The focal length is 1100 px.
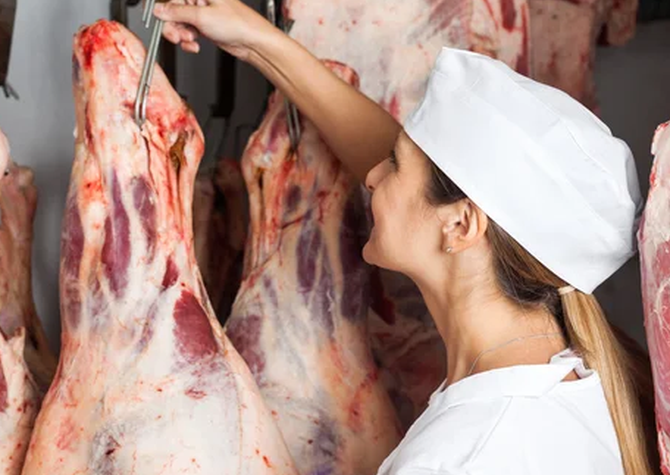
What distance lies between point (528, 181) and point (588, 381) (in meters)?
0.28

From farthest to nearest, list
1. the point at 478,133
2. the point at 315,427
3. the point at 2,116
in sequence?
the point at 2,116 → the point at 315,427 → the point at 478,133

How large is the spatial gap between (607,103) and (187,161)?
162 centimetres

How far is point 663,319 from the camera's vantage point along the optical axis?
1.39 m

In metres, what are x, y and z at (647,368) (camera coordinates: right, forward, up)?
(0.49, 1.70, -0.20)

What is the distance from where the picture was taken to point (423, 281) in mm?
1578

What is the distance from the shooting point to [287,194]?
72.4 inches

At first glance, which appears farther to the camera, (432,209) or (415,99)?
(415,99)

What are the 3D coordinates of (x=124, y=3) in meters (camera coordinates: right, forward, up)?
(-0.34, 1.78, 0.38)

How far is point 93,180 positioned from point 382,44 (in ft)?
2.54

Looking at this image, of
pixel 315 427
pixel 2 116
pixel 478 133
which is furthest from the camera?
pixel 2 116

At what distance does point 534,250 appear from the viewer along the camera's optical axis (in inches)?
58.1

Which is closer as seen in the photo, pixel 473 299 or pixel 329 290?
pixel 473 299

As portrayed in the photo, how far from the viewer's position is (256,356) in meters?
1.76

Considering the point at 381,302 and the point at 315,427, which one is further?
the point at 381,302

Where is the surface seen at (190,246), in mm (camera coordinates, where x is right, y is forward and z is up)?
(-214, 1626, -13)

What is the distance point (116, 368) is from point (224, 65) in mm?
810

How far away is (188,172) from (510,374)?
57 cm

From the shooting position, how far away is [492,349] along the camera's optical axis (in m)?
1.51

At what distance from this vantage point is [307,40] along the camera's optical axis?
209cm

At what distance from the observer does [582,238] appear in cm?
147

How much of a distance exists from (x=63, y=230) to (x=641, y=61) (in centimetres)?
181

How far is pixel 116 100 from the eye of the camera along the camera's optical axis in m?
1.57
